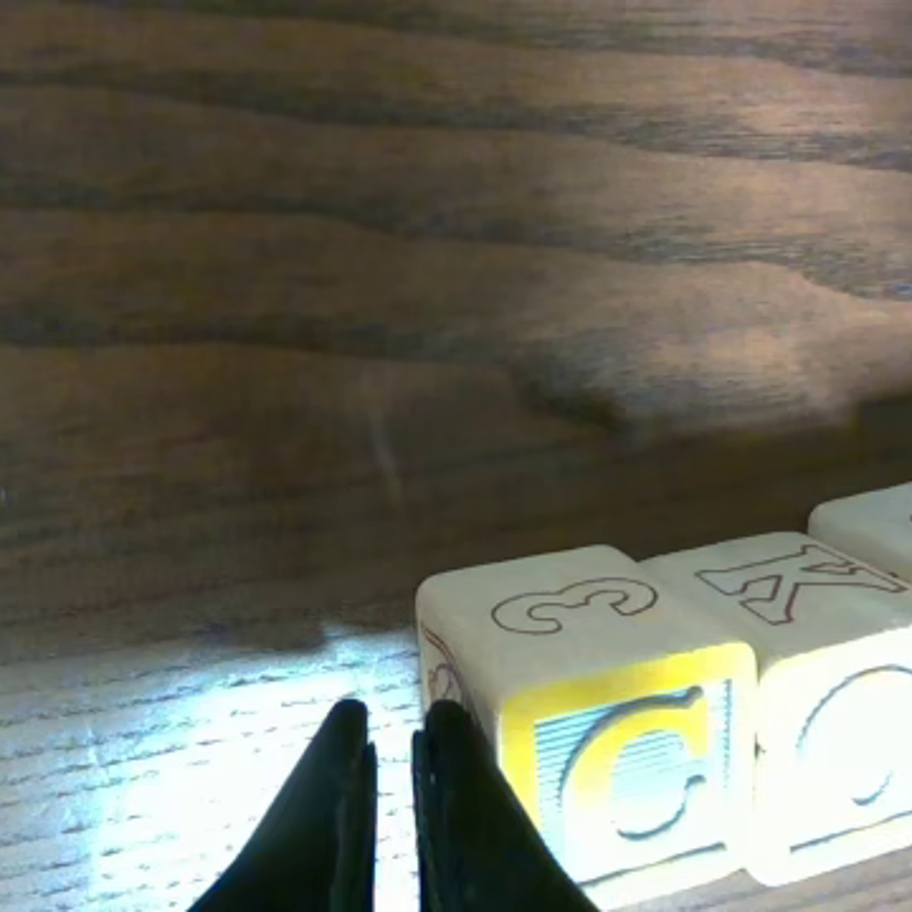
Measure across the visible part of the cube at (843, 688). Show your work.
True span ≈ 4.0 cm
Opposite edges: (791, 533), (898, 847)
Span in the image = √((898 - 791)² + (847 - 533)²) = 332 px
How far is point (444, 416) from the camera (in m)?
0.104
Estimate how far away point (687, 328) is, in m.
0.109
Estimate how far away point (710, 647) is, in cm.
8.5
